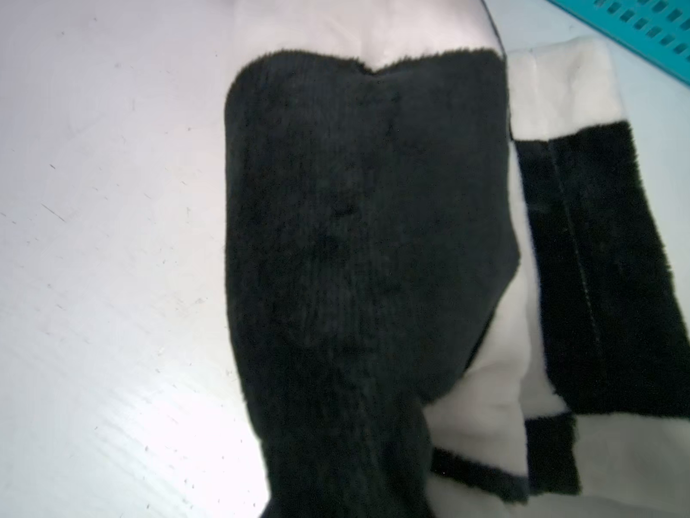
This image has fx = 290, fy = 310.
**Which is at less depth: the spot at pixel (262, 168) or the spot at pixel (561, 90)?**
The spot at pixel (262, 168).

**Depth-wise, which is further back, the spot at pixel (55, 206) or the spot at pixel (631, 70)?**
The spot at pixel (631, 70).

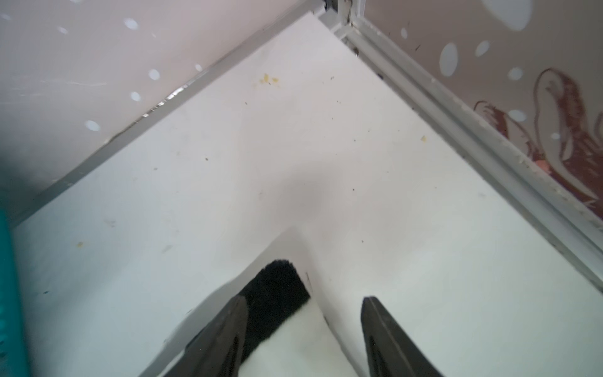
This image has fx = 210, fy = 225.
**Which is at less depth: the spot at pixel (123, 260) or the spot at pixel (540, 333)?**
The spot at pixel (540, 333).

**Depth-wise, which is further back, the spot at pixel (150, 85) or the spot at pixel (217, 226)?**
The spot at pixel (150, 85).

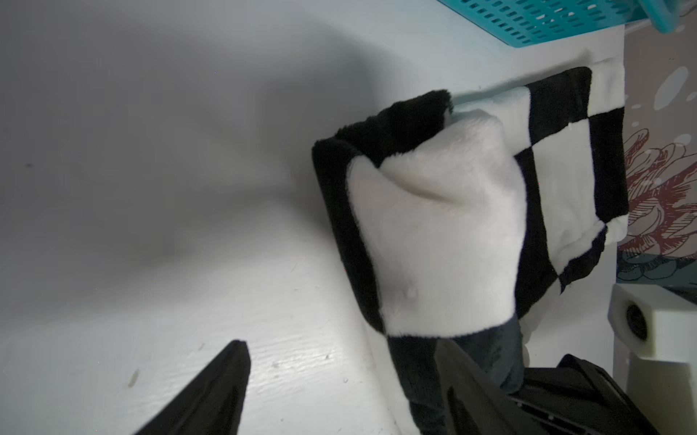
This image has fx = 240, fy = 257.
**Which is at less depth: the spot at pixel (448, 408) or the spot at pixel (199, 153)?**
The spot at pixel (448, 408).

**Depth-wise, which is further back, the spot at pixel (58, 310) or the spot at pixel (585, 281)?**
The spot at pixel (585, 281).

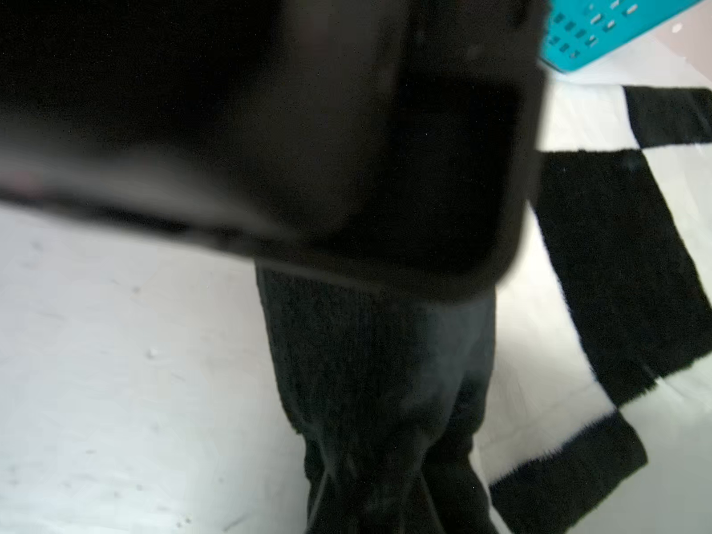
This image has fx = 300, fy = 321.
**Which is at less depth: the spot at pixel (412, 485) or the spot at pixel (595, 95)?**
The spot at pixel (412, 485).

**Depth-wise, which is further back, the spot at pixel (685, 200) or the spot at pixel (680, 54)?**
The spot at pixel (680, 54).

